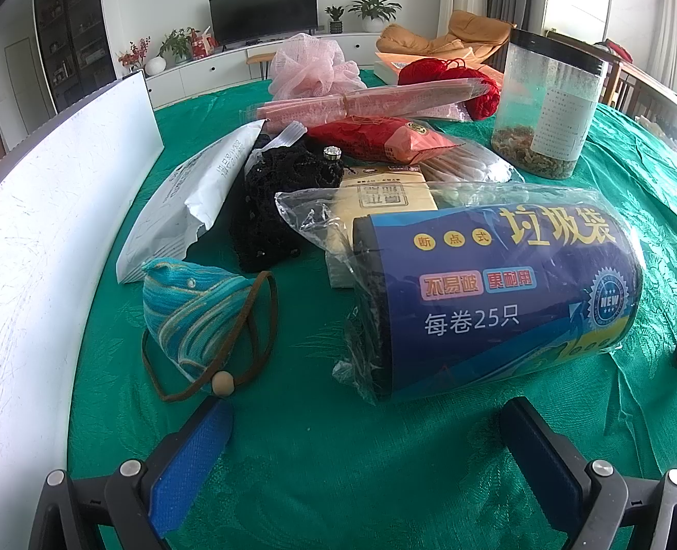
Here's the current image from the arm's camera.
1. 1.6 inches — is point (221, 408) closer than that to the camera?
no
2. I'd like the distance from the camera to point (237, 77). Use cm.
Depth: 218.9 centimeters.
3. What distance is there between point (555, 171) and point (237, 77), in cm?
The distance is about 273.0 centimeters.
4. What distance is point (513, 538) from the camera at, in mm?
Around 67 millimeters.
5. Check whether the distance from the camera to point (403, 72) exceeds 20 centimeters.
yes
